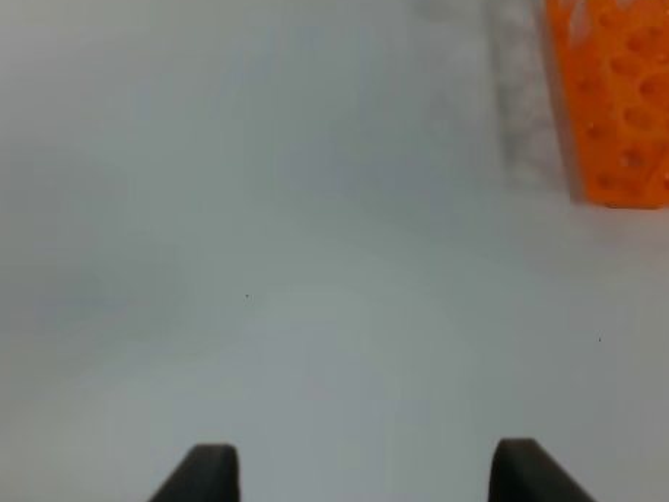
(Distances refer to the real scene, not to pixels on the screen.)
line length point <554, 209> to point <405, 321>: 0.118 metres
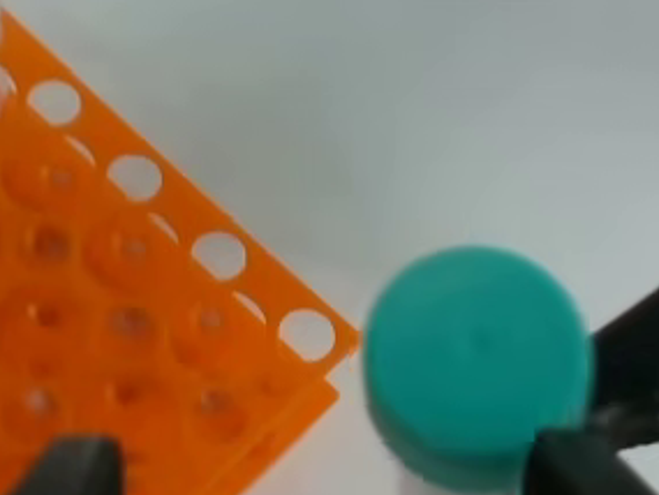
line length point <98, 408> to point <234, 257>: 0.066 metres
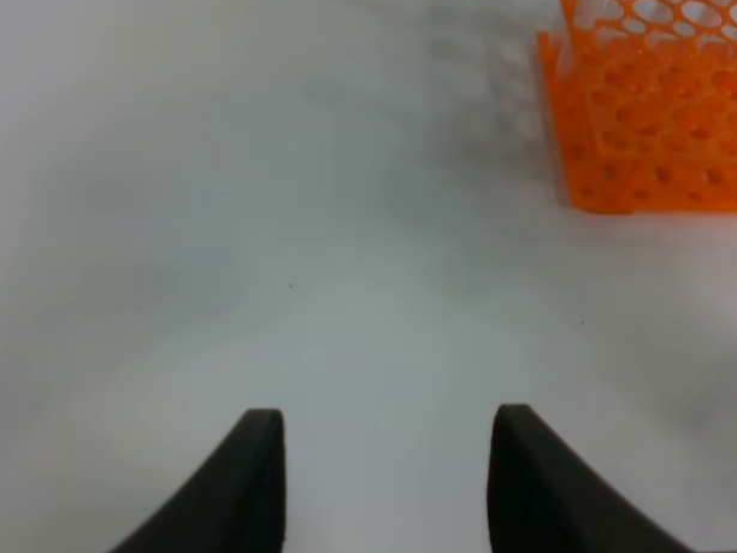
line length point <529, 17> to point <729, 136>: 0.209 metres
